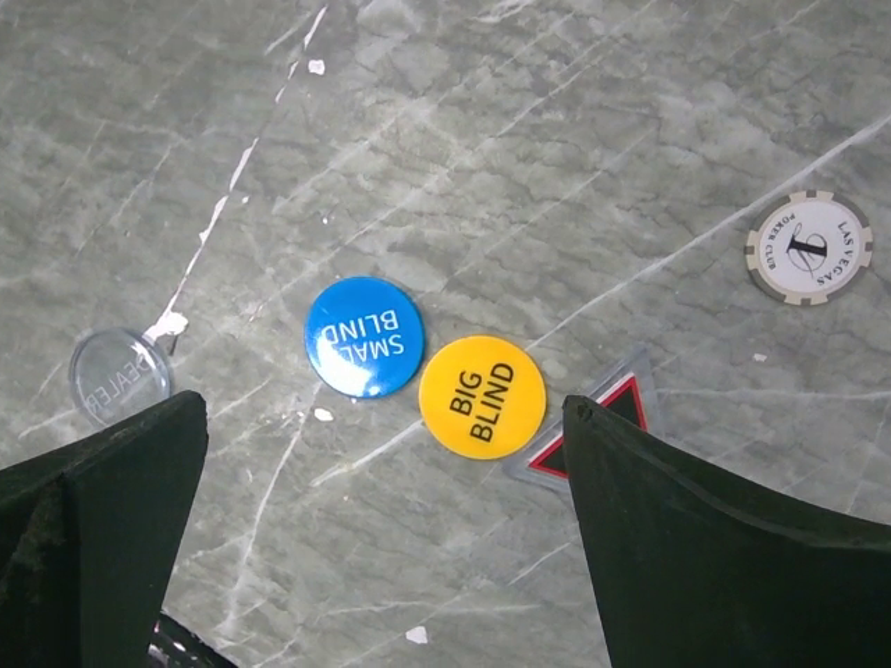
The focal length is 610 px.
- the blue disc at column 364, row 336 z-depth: 9.6 inches
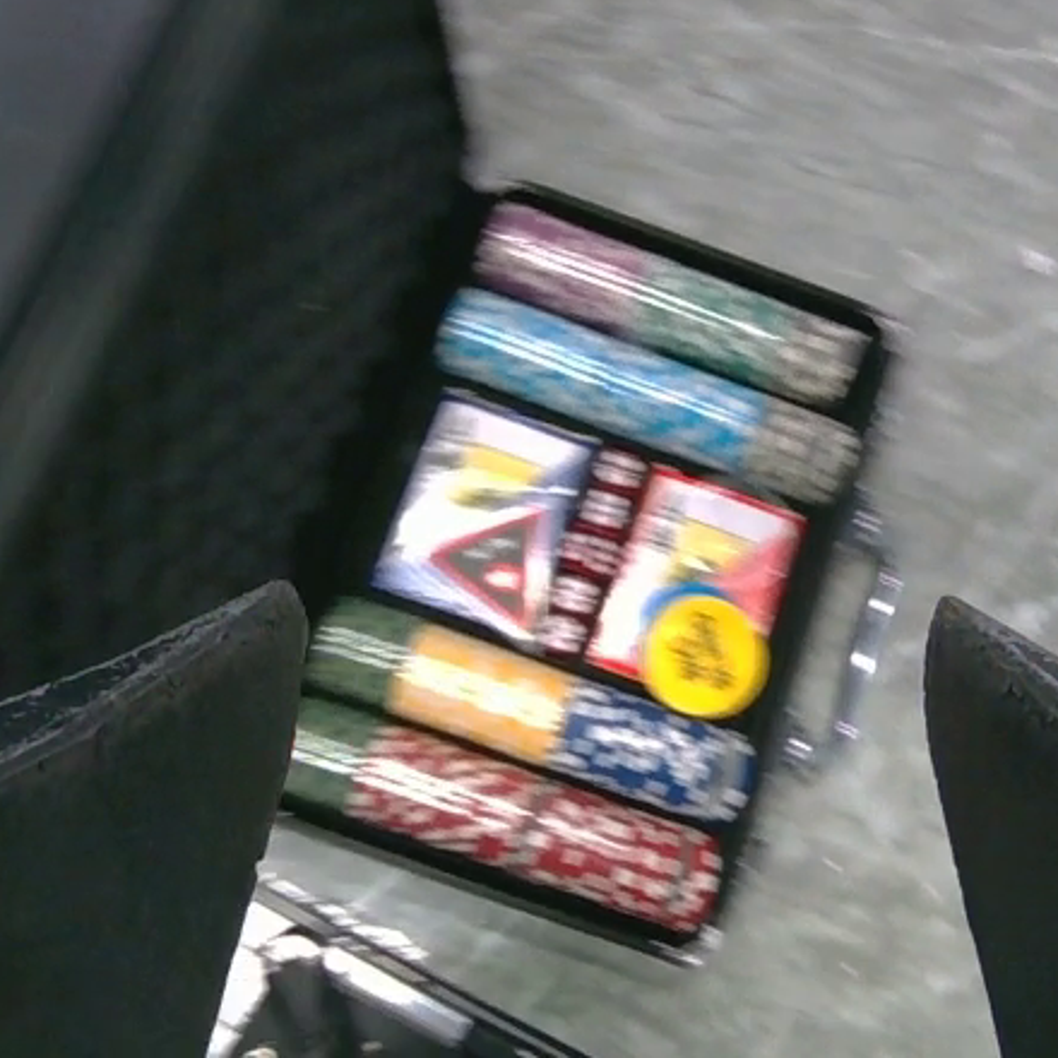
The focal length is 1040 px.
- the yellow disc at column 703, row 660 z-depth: 17.1 inches
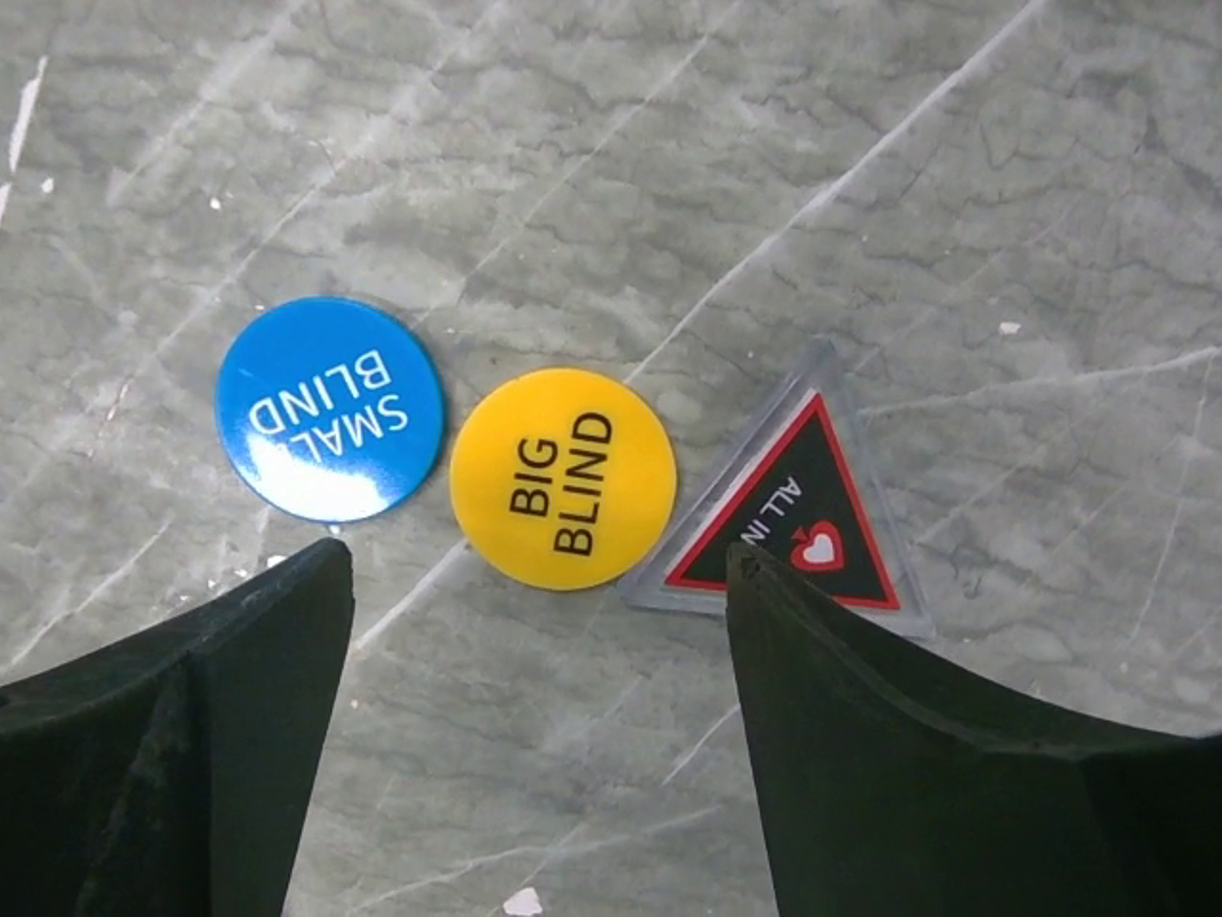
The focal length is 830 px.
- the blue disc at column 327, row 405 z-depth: 7.1 inches
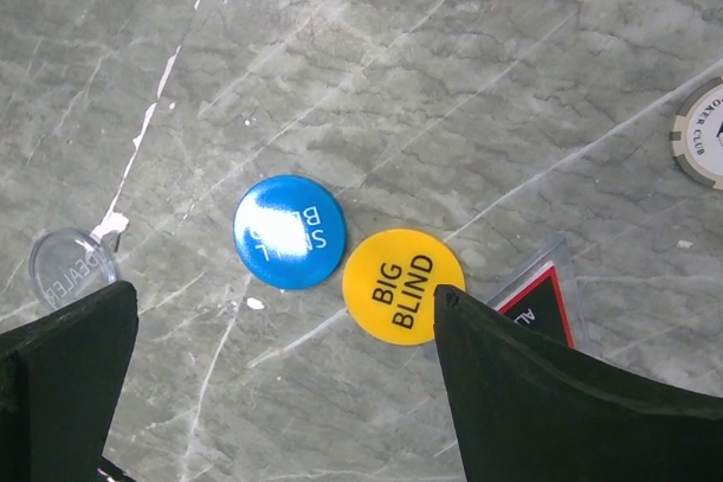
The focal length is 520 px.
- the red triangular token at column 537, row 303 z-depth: 7.6 inches
